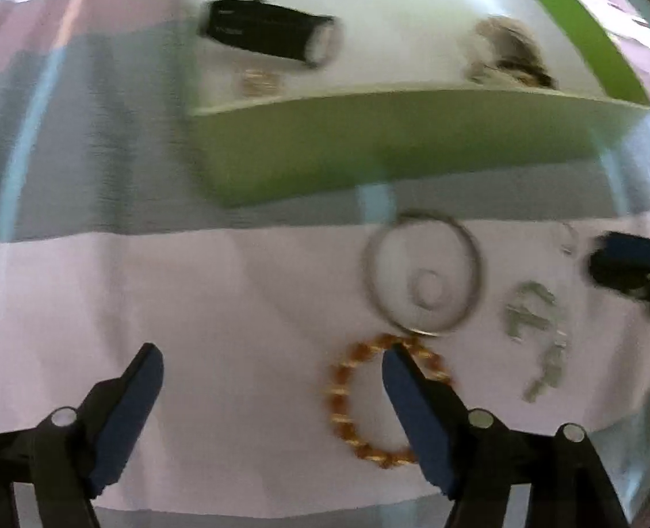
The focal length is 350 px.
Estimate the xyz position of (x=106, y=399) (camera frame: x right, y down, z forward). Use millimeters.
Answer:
(-54, 35, 72)

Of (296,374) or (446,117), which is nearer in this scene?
(446,117)

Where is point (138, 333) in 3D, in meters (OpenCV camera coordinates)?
(-0.081, 0.031, 0.139)

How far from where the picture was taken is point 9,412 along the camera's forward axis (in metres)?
0.114

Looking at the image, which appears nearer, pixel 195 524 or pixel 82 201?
pixel 195 524

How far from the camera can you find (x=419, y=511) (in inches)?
5.34

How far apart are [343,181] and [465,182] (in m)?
0.073

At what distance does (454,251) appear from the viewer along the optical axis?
170 millimetres

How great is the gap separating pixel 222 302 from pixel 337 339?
0.172 ft

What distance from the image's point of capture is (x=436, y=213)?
6.83 inches

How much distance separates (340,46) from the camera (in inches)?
7.62

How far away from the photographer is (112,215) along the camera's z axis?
14.8cm

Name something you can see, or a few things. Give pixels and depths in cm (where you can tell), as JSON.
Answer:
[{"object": "amber bead bracelet", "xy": [378, 400]}, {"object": "striped cloth", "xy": [213, 291], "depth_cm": 14.9}, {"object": "small ring", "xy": [430, 285]}]

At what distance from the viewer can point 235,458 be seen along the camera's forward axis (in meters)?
0.132

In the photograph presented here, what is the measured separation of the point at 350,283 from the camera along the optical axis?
0.158 m

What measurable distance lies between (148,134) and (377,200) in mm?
125

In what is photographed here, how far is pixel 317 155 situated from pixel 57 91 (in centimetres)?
18.5
